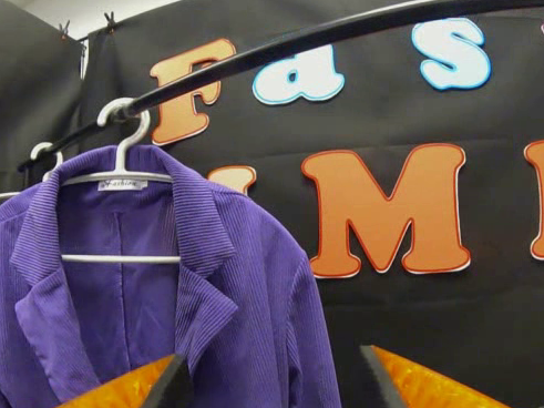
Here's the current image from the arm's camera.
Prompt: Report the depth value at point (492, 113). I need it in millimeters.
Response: roughly 561 millimeters

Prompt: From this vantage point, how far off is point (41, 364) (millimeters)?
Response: roughly 212 millimeters

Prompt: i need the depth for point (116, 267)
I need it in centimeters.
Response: roughly 27 centimeters

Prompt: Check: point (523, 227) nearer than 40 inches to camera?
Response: yes

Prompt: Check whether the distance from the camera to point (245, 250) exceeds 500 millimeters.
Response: no

